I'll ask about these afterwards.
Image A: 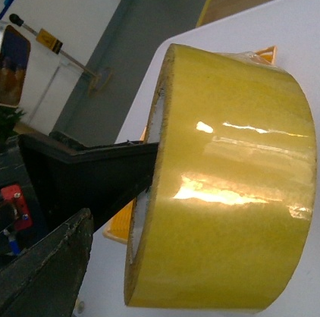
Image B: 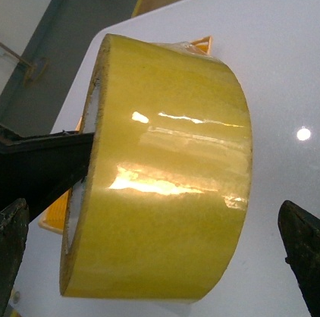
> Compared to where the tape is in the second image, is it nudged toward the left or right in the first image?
Right.
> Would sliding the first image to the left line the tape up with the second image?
Yes.
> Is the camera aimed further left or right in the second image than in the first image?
Right.
